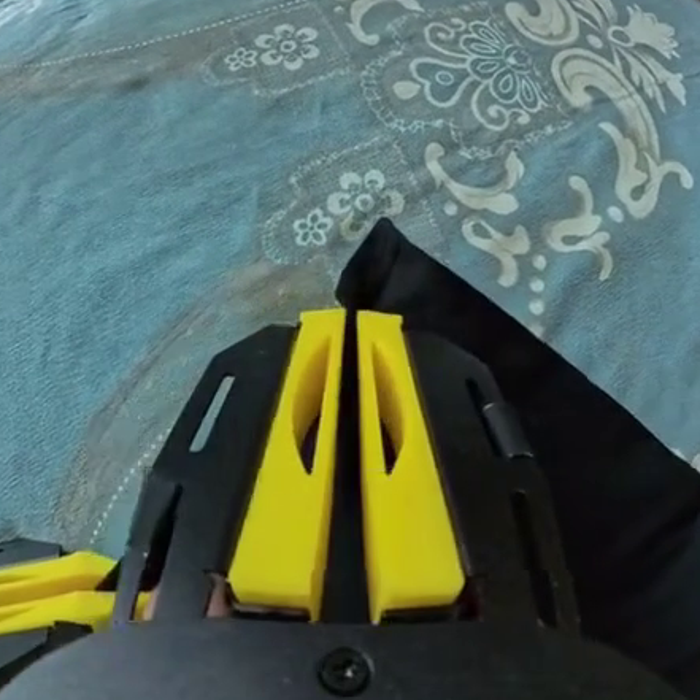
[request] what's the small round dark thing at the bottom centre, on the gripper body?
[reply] It's a screw fastened into the gripper body.
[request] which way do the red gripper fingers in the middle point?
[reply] The gripper fingers in the middle are yellow, not red, and they point up toward the top of the image.
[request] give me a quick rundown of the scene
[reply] A gripper is held over a blue fabric surface printed with pale flowers and scrolls. A piece of plain black cloth lies on the right, with one corner near the fingertips. Part of another similar gripper shows at the lower left.
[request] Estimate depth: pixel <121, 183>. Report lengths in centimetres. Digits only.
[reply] 24.3
